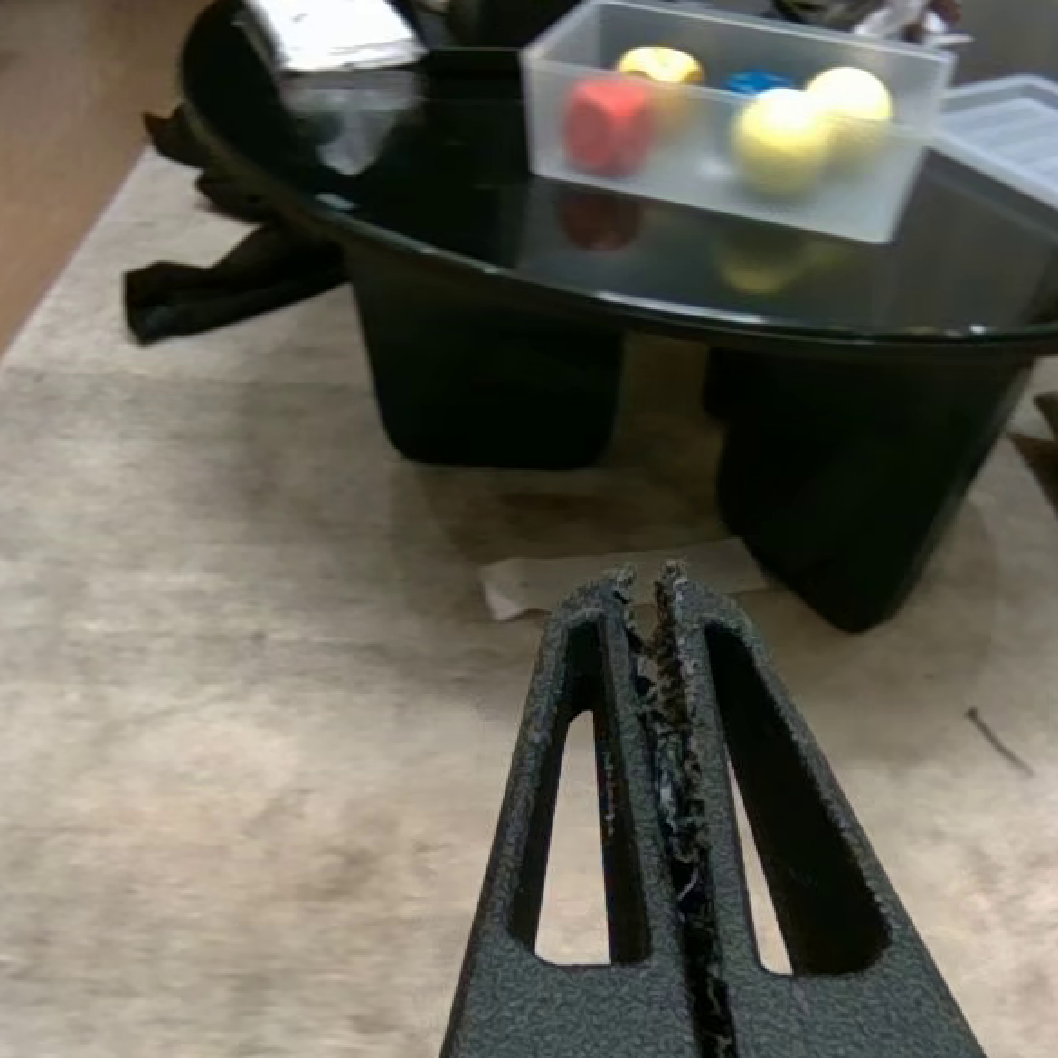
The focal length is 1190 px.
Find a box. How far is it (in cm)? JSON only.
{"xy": [845, 205], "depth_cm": 72.1}
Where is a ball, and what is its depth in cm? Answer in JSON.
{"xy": [782, 132], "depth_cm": 71.5}
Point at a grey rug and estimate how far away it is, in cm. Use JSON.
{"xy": [33, 928], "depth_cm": 81.7}
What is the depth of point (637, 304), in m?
0.66
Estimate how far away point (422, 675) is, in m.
1.02
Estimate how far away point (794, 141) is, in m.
0.72
